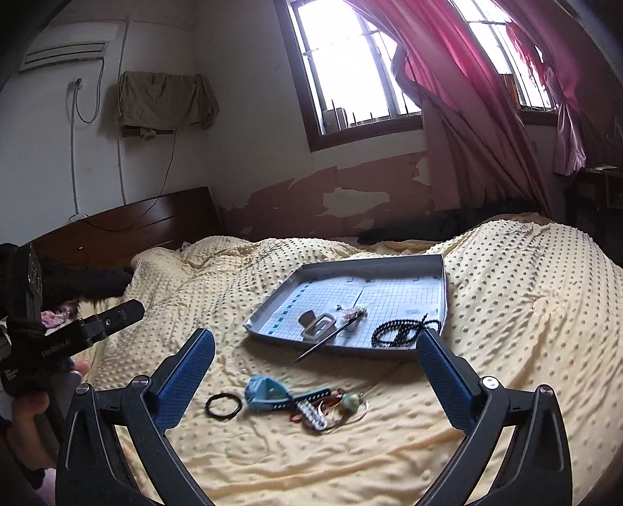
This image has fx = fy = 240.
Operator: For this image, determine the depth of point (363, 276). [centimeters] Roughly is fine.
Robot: It's about 52 cm away.
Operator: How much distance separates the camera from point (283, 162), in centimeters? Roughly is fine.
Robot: Approximately 136 cm.
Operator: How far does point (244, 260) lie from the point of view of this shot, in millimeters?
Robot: The camera is 861 mm from point (244, 260).
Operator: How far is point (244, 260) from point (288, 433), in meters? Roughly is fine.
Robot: Straight line: 0.71 m.
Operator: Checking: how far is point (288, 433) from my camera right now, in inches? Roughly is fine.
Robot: I'd say 9 in.
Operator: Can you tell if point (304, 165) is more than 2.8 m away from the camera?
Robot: no
